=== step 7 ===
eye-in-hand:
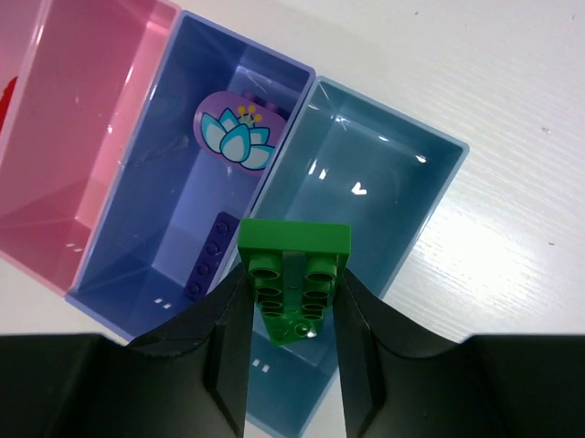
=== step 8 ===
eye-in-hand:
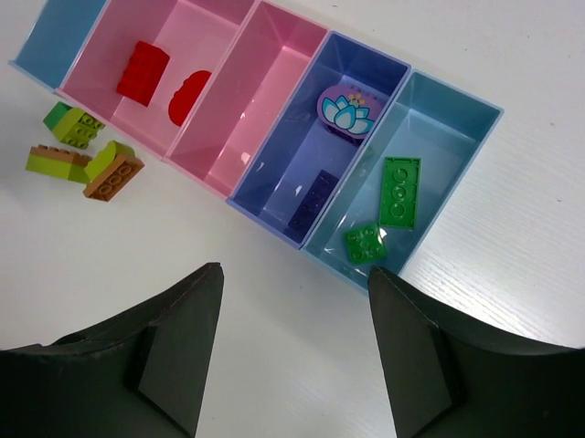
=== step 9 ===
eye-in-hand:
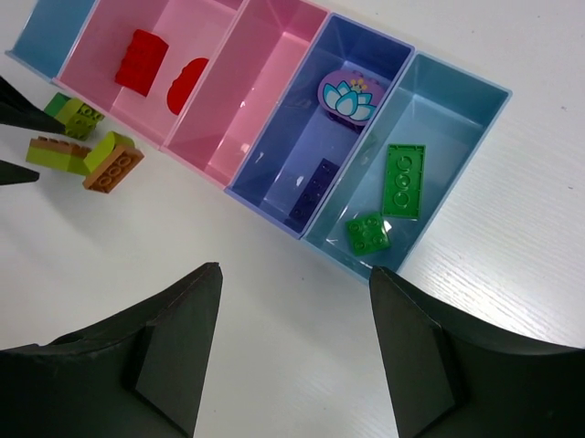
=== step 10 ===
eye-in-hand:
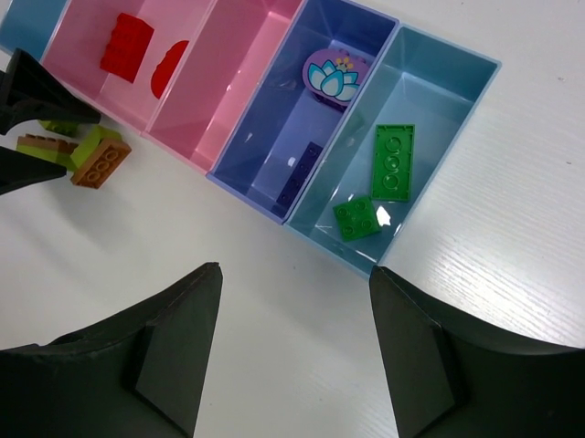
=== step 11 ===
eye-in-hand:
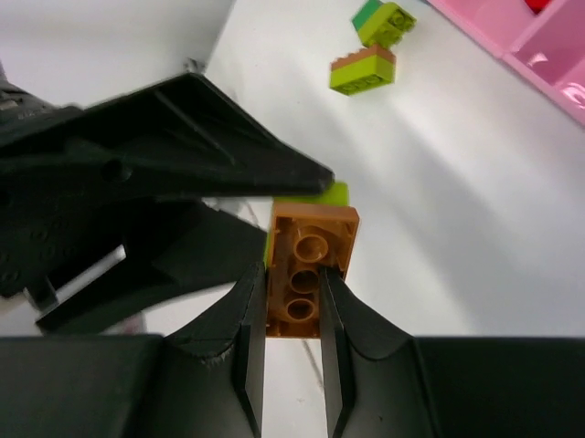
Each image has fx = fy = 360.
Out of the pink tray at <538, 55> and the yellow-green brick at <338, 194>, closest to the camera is the yellow-green brick.
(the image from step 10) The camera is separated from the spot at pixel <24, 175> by 335mm.
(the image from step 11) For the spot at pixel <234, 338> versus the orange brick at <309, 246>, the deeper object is the orange brick at <309, 246>.
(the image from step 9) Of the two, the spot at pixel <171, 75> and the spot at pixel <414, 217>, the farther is the spot at pixel <171, 75>.
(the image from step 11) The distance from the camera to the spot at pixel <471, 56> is 306mm.
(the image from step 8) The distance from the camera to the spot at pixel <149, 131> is 408mm.
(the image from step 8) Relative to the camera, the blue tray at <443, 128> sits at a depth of 329mm.
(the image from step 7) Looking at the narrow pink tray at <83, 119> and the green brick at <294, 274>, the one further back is the narrow pink tray.
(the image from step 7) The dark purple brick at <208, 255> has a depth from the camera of 248mm.
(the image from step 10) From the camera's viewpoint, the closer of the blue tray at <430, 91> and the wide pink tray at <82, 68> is the blue tray.
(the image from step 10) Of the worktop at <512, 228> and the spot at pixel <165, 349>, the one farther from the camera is the worktop at <512, 228>.
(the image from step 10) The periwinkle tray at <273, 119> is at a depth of 320mm.
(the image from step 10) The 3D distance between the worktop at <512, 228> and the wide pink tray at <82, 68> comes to 445mm.
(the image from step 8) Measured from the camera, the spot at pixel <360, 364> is 330mm away.
